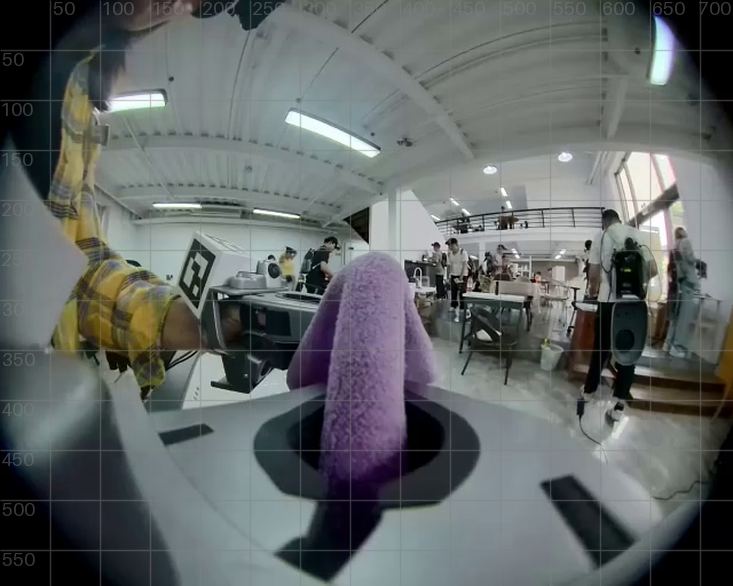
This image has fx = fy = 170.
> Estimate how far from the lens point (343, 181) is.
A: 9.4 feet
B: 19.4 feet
A: 9.4 feet
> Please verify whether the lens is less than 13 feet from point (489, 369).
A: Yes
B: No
A: Yes
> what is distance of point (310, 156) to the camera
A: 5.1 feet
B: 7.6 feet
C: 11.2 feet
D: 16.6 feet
B: 7.6 feet
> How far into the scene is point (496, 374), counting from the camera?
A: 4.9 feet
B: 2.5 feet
A: 4.9 feet
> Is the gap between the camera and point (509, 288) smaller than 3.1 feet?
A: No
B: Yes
A: No
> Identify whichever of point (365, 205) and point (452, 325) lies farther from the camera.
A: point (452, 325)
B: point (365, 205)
B: point (365, 205)
